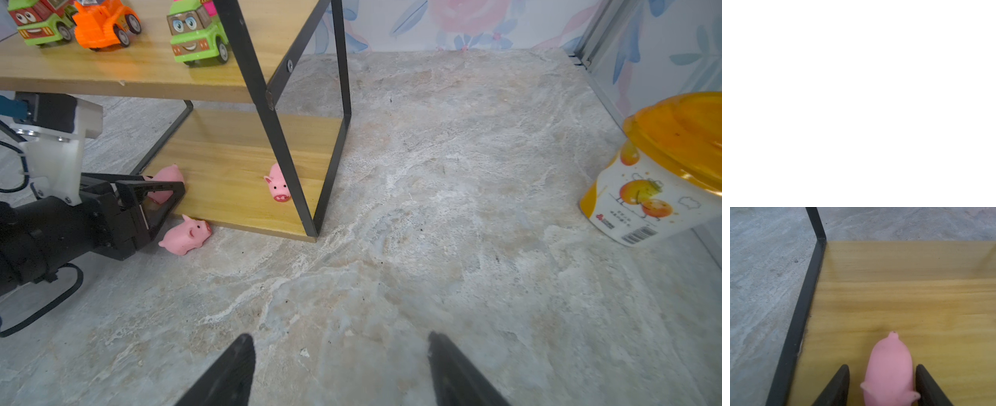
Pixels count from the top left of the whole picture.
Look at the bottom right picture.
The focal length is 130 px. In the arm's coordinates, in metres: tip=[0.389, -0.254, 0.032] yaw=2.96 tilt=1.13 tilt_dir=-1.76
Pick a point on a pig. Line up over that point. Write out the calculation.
Pig: at (888, 371)
Where the gripper would land: (881, 372)
Gap right in the image ≈ 0.003 m
Gap up in the image ≈ -0.002 m
Image right, in the arm's axes = (cos(yaw), sin(yaw)) = (cos(2.96), sin(2.96)) = (-0.984, 0.181)
Image up, in the arm's axes = (-sin(yaw), cos(yaw)) = (-0.181, -0.984)
Move = gap right × image right + gap up × image up = 0.003 × (-0.984, 0.181) + (-0.002) × (-0.181, -0.984) = (-0.003, 0.003) m
Goal = tip + move = (0.389, -0.254) + (-0.003, 0.003) = (0.386, -0.251) m
Length of the move = √((-0.003)² + 0.003²) = 0.004 m
Already lined up (within 0.02 m)? 0.004 < 0.02, so yes
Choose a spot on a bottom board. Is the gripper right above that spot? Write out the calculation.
Bottom board: at (921, 297)
Where the gripper would land: (881, 372)
Gap right in the image ≈ 0.043 m
Gap up in the image ≈ 0.069 m
Image right, in the arm's axes = (cos(yaw), sin(yaw)) = (cos(2.96), sin(2.96)) = (-0.984, 0.181)
Image up, in the arm's axes = (-sin(yaw), cos(yaw)) = (-0.181, -0.984)
Move = gap right × image right + gap up × image up = 0.043 × (-0.984, 0.181) + 0.069 × (-0.181, -0.984) = (-0.055, -0.060) m
Goal = tip + move = (0.389, -0.254) + (-0.055, -0.060) = (0.334, -0.314) m
Length of the move = √((-0.055)² + (-0.060)²) = 0.081 m
Lined up (within 0.02 m)? 0.081 ≥ 0.02, so no
